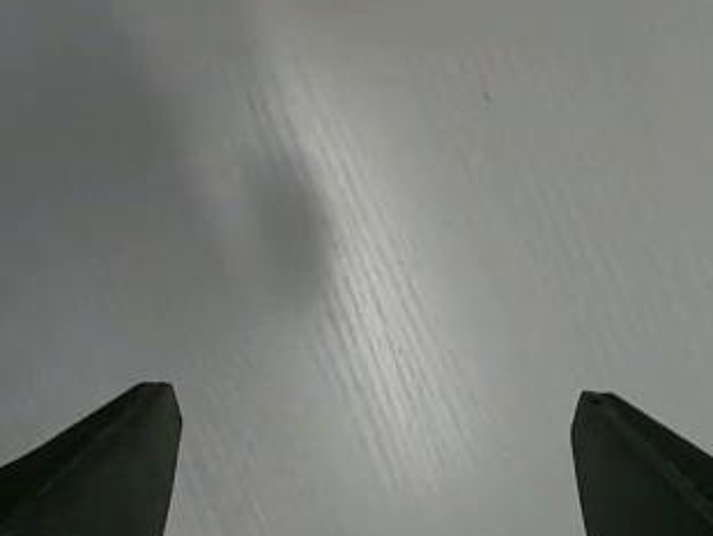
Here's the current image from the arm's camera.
Along the camera's viewing axis, the spot at x=169, y=530 is 12 in out.
From where the picture was taken, the spot at x=350, y=97 is about 12 in away.
The picture puts the spot at x=244, y=325 at a depth of 12 in.
Looking through the camera, the spot at x=534, y=376 is about 13 in away.
The estimated depth of the spot at x=134, y=364 from the camera is 12 in.
The distance from the camera to the spot at x=474, y=35 comes out to 12 in.
